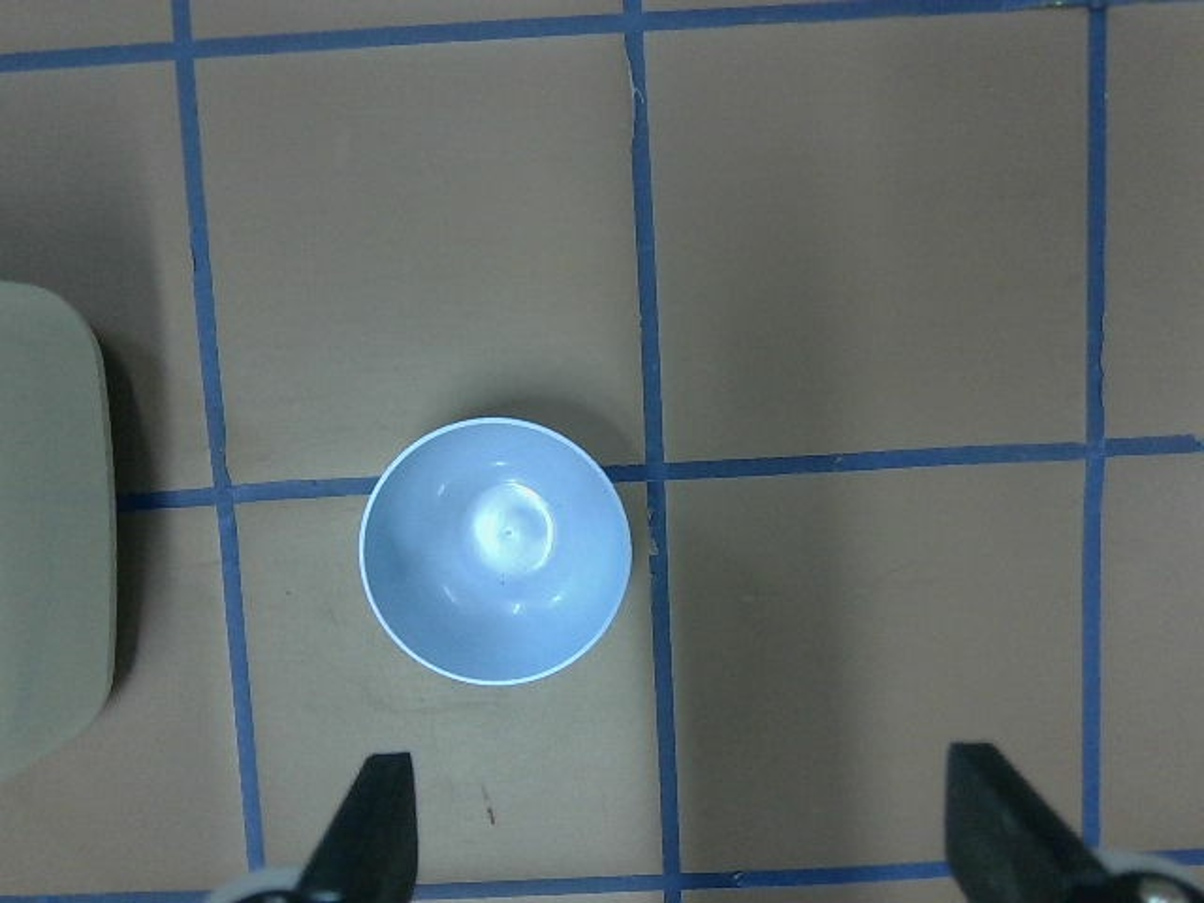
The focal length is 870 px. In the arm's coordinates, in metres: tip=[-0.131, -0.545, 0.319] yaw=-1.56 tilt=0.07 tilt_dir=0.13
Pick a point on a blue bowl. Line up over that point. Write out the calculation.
Blue bowl: pixel (501, 555)
Where the gripper would land: (639, 530)
Offset right in the picture ≈ -0.077 m
Offset up in the picture ≈ -0.012 m
Picture right, in the arm's axes = (cos(yaw), sin(yaw)) = (cos(-1.56), sin(-1.56)) = (0.011, -1.000)
Picture up, in the arm's axes = (-sin(yaw), cos(yaw)) = (1.000, 0.011)
Move = offset right * picture right + offset up * picture up = -0.077 * (0.011, -1.000) + (-0.012) * (1.000, 0.011) = (-0.013, 0.077) m
New position = tip + move = (-0.131, -0.545) + (-0.013, 0.077) = (-0.144, -0.468) m
Distance to move = sqrt((-0.013)^2 + 0.077^2) = 0.078 m
Already lined up (within 0.02 m)? 0.078 >= 0.02, so no
